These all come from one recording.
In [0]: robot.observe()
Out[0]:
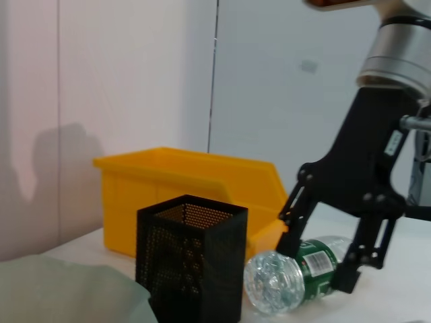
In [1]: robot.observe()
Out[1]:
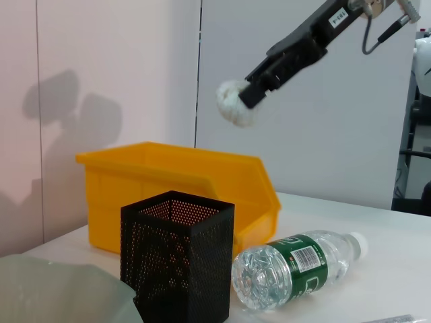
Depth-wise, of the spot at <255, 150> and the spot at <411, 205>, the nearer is the spot at <255, 150>.
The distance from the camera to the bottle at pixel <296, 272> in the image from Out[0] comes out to 38 centimeters.
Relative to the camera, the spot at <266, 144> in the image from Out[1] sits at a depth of 82 centimeters.
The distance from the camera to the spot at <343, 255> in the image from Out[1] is 43 centimeters.
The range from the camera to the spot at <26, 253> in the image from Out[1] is 49 centimeters.
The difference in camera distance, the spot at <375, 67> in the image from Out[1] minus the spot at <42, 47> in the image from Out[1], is 21 centimeters.
